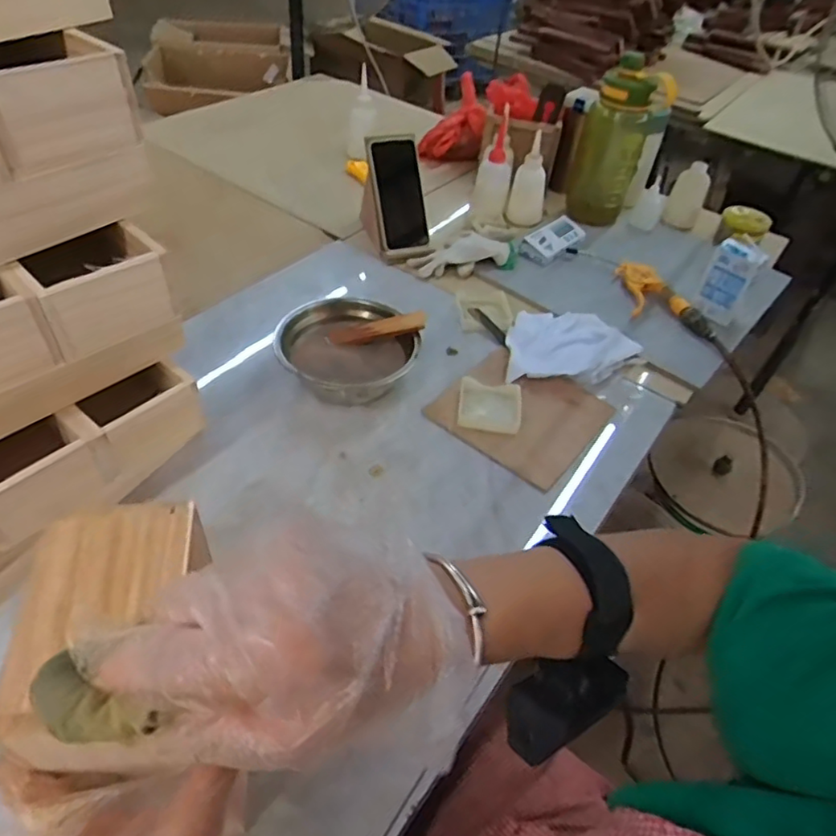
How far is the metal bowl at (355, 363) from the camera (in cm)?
74.7
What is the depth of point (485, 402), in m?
0.729
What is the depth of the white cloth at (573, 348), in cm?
82.3
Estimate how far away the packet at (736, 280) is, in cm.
88.8
